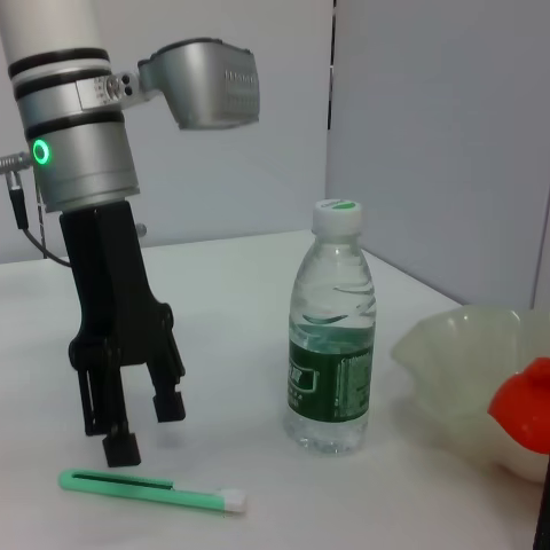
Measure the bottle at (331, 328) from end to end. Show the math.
Physical span ≈ 18.1 cm
Edges: (322, 451), (341, 201)
Span in the image = √((341 - 322)² + (451 - 201)²) = 251 px
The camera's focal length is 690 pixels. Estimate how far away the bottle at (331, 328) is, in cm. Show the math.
Depth = focal length · physical span / span in the image = 690 · 18.1 / 251 = 49.8 cm
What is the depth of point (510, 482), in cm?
47.6
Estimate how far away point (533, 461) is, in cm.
43.8
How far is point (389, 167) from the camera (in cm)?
86.9
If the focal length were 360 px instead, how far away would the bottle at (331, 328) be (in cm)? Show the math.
Depth = focal length · physical span / span in the image = 360 · 18.1 / 251 = 26.0 cm
